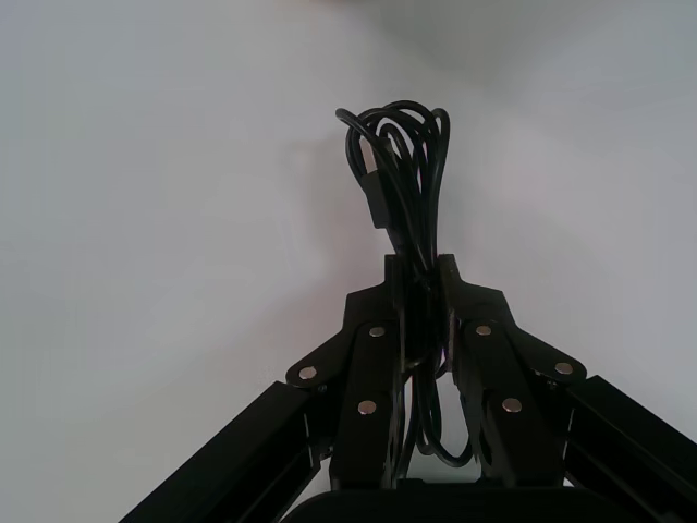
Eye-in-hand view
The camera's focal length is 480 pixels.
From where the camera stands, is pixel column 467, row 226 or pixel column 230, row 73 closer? Pixel column 230, row 73
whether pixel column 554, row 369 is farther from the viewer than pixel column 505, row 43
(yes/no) No
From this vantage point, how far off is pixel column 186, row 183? Approximately 18.6 cm
